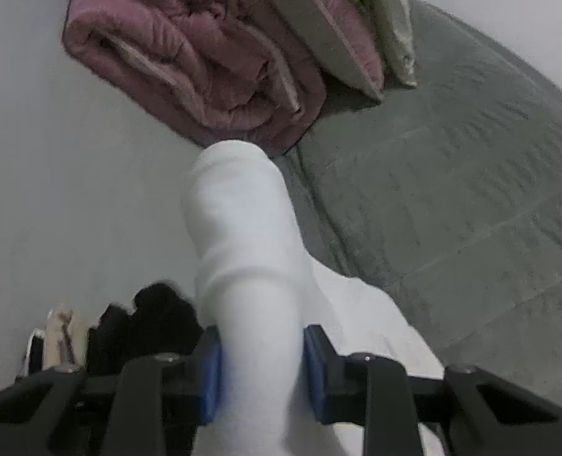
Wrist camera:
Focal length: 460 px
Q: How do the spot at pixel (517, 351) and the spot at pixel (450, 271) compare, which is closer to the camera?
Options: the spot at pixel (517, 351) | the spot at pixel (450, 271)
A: the spot at pixel (517, 351)
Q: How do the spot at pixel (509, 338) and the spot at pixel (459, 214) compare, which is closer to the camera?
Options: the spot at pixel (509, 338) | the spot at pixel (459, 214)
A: the spot at pixel (509, 338)
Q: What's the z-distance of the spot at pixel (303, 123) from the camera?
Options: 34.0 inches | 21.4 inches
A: 34.0 inches
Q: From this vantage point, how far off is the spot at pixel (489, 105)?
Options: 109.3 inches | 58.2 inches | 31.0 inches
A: 31.0 inches
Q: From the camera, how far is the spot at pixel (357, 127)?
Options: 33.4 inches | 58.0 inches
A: 33.4 inches
